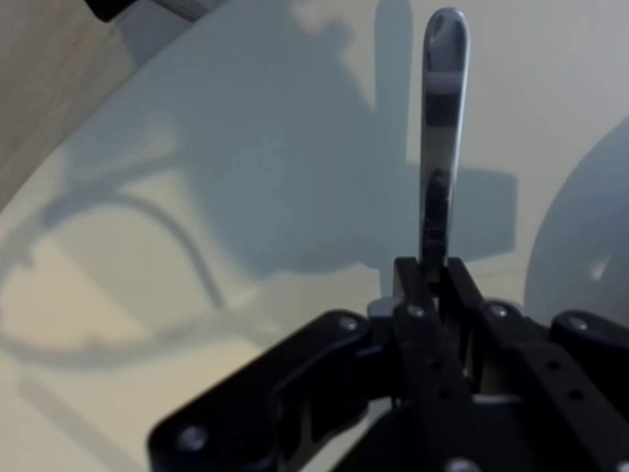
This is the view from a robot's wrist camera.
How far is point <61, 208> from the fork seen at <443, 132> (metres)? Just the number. 0.172
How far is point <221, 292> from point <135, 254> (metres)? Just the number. 0.043
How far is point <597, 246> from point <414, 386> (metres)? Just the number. 0.129
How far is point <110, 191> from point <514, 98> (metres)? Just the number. 0.173
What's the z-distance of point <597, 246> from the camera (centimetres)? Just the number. 17.9
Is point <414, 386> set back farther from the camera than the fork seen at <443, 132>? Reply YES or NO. NO
